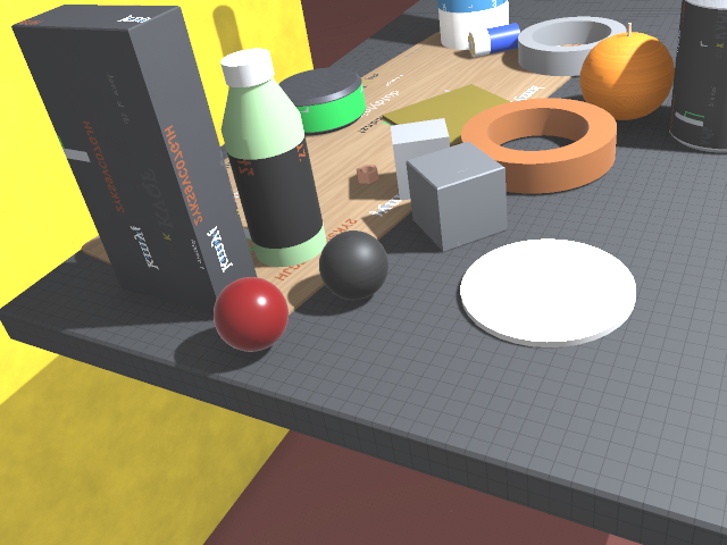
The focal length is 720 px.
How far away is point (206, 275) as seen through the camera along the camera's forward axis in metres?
0.434

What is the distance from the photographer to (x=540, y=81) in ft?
2.250

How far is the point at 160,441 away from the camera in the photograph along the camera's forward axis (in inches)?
47.70

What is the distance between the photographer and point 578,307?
40.7cm

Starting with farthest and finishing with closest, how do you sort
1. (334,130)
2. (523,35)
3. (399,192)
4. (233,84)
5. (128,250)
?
(523,35)
(334,130)
(399,192)
(128,250)
(233,84)

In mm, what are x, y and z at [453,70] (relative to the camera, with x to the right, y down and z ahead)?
(93, -207, 741)

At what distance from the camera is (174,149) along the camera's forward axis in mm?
389

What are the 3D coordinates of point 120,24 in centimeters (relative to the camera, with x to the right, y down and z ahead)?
(-12.1, -12.4, 35.9)

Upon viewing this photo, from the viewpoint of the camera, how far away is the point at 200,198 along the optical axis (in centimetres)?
41.4

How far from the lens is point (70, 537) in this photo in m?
1.073

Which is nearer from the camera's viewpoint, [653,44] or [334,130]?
[653,44]

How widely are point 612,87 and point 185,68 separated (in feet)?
1.116

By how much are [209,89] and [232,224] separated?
0.796 m

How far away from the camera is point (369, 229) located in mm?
511

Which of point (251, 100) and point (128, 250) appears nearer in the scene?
point (251, 100)

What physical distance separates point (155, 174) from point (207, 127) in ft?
0.129

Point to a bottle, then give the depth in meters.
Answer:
[270,162], 0.444 meters

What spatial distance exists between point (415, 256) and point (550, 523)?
98.5 cm

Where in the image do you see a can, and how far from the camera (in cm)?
[326, 99], 63.8 cm

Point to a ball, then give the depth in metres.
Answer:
(353, 265), 0.421 metres
